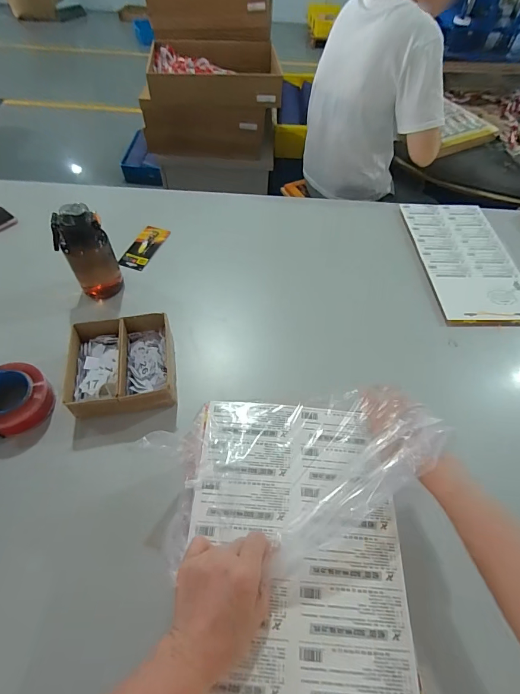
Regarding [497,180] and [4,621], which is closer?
[4,621]

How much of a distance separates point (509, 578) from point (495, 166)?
4.184 feet

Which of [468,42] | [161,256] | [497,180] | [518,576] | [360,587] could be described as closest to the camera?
[518,576]

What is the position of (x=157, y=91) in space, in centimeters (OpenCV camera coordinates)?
(-34.4, -85.4, 120.4)

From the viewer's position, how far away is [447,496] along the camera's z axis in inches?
14.95

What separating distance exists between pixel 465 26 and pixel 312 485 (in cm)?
172.8

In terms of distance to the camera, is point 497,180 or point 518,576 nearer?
point 518,576

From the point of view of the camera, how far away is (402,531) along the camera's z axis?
0.579 meters

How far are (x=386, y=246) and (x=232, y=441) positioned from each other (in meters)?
0.726

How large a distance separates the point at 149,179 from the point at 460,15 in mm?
1614

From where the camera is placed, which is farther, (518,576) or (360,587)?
(360,587)

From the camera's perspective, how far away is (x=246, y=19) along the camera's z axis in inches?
52.55

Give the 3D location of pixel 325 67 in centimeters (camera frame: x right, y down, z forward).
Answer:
(17.7, -75.2, 97.0)

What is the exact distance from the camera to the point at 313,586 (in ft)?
1.234

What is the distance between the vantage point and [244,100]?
1.279m

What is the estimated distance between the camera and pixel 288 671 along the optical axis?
33.9 centimetres

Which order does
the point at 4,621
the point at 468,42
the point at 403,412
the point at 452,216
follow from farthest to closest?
the point at 468,42 → the point at 452,216 → the point at 4,621 → the point at 403,412

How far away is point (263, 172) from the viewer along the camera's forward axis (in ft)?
4.928

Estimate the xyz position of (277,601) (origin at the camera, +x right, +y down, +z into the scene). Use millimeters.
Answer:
(18, 261, 369)

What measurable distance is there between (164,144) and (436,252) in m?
1.068

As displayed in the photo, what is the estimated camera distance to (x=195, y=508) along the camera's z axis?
42.4 cm

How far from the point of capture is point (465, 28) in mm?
1309

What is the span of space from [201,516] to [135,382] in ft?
1.025
